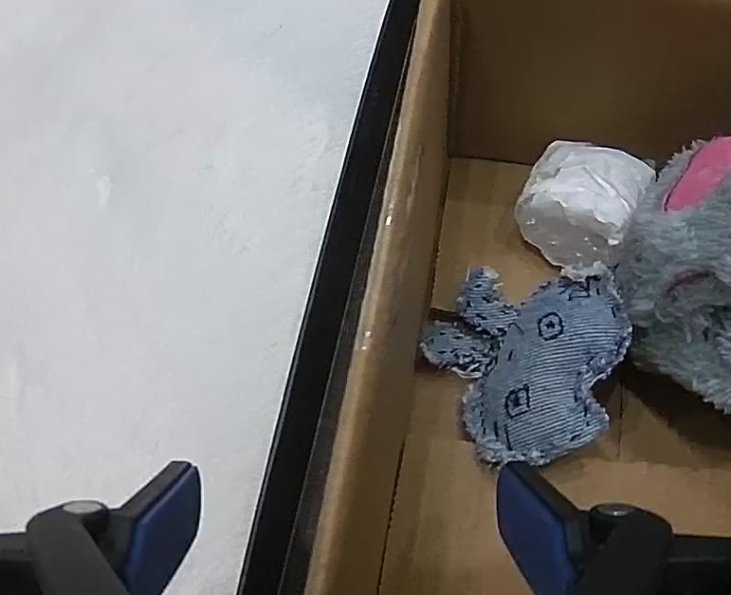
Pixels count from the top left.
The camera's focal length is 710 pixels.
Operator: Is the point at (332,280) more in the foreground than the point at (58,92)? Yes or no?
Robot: Yes.
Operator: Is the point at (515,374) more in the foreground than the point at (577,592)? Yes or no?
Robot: No.
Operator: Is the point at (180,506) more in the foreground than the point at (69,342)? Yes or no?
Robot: Yes.
